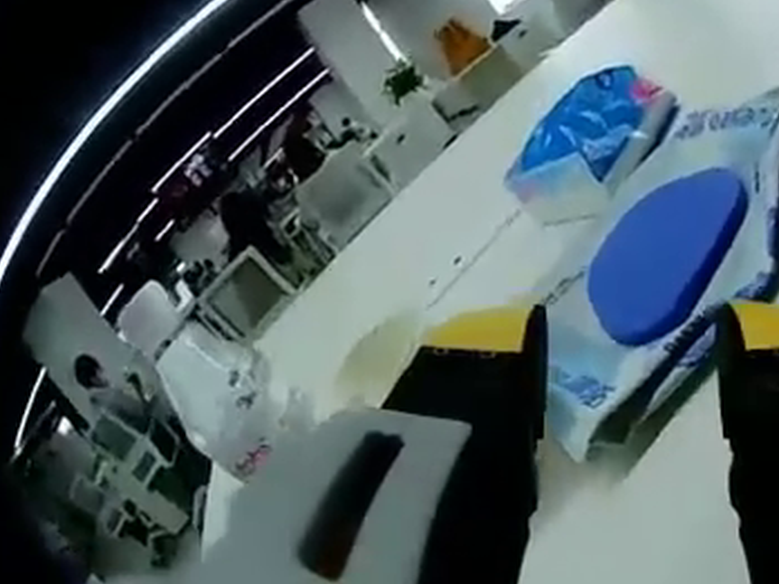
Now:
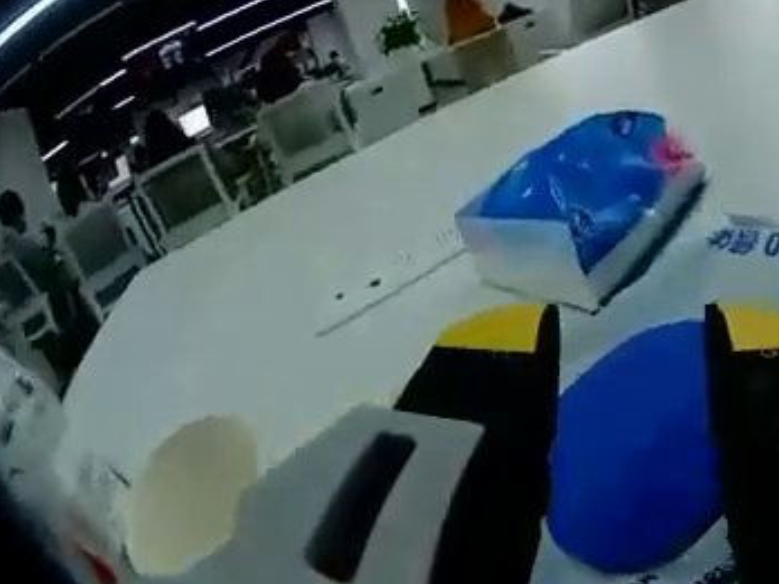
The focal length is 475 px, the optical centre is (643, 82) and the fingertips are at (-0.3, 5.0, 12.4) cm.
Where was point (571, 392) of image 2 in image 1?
[601, 252]
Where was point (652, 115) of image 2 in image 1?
[624, 67]
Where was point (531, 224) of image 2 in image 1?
[558, 163]
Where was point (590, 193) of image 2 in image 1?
[591, 129]
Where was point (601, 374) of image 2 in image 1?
[619, 231]
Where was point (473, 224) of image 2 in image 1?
[520, 180]
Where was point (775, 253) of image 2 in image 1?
[716, 127]
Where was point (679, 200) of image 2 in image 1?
[659, 121]
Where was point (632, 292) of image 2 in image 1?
[630, 180]
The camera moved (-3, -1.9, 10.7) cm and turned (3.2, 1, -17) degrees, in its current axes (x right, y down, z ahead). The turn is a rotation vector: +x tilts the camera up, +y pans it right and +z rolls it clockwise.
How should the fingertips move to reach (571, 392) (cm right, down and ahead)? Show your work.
In image 1: (601, 252)
Lens distortion: too large to triangulate
Depth by eye ≈ 15.0 cm
Right of the camera ≈ -2.7 cm
Down from the camera ≈ 11.7 cm
From the fingertips = (right, down, depth) - fingertips = (-2.7, 11.7, 15.0) - (-0.3, 5.0, 12.4) = (-2.4, 6.7, 2.6) cm
If I closed now, would that point be between the fingertips? no
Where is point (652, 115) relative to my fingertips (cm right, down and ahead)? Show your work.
In image 1: (624, 67)
Lens distortion: small
Corrected for the turn = (624, 67) rotated by (-3.2, -1, 17) degrees = (617, 87)
Disparity in x = 617 - 652 = -35 px
Pixels from centre = 617 - 643 = -26 px
Depth = (focal length × move right - pixels from centre × move ahead) / disparity = (475 × (-3) - (-26) × 10.7) / (-35) = (-1425 - (-278.2)) / (-35) = -1146.8 / (-35) = 32.8 cm
Right of the camera = (x - centre x) × depth / focal length = (652 - 643) × 32.8 / 475 = 0.6 cm
Down from the camera = (y - centre y) × depth / focal length = (115 - 82) × 32.8 / 475 = 2.3 cm
From the fingertips = (right, down, depth) - fingertips = (0.6, 2.3, 32.8) - (-0.3, 5.0, 12.4) = (0.9, -2.7, 20.4) cm
If I closed now, would that point be between the fingertips? no
